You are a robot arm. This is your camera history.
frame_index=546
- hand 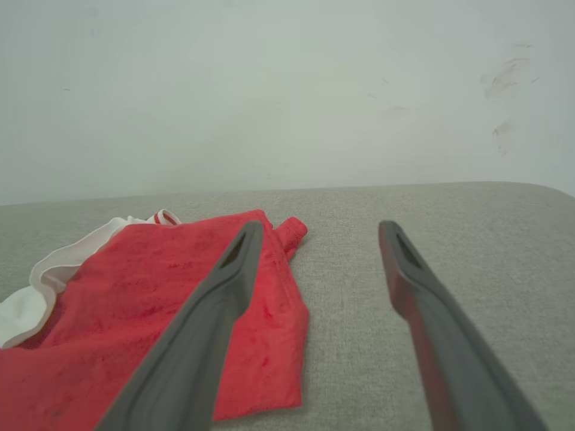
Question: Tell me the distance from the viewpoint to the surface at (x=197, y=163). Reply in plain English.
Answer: Around 658 mm.

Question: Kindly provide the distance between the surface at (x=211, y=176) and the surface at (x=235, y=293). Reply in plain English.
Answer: Just about 615 mm.

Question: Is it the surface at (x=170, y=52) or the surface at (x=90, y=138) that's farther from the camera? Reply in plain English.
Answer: The surface at (x=90, y=138) is further.

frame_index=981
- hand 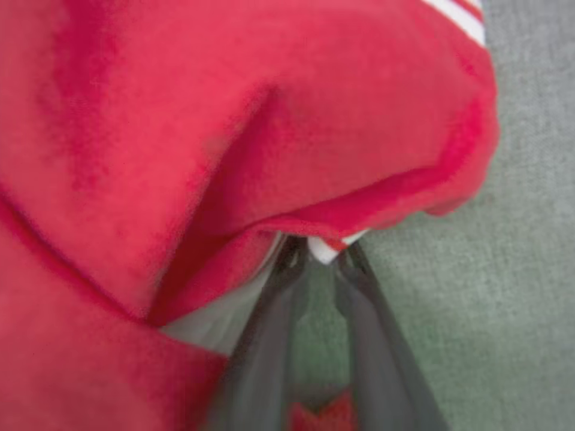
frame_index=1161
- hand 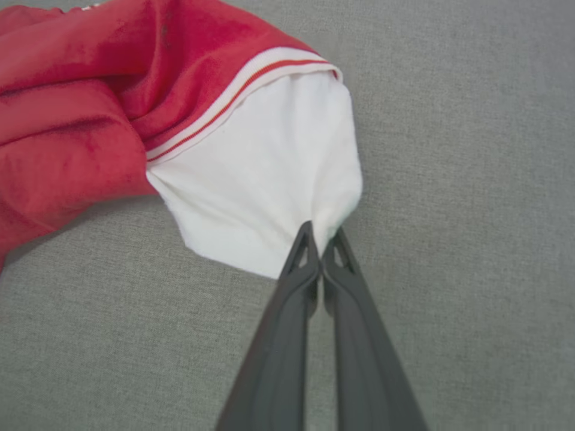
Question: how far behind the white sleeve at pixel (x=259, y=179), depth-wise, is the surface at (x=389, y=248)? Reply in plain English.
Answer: That's about 33 mm.

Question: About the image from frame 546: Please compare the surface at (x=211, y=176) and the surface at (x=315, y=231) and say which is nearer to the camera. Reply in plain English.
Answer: The surface at (x=315, y=231), it seems.

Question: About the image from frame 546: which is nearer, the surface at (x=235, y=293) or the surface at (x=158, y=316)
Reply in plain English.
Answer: The closer one is the surface at (x=235, y=293).

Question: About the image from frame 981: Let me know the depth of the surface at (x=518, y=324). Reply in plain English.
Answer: About 94 mm from the camera.

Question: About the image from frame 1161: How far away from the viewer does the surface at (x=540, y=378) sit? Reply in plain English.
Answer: It's 157 mm away.

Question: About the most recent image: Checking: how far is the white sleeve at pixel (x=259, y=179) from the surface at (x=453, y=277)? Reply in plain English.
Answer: It comes to 135 mm.

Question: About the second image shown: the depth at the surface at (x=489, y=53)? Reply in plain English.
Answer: Its depth is about 77 mm.

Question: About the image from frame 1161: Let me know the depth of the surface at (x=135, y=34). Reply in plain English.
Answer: 168 mm, roughly.

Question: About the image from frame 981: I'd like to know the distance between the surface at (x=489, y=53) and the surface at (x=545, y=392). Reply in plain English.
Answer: Straight line: 126 mm.

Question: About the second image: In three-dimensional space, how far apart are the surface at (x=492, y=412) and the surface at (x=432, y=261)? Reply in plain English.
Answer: approx 70 mm

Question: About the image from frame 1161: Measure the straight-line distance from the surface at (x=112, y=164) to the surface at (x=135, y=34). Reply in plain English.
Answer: It comes to 74 mm.

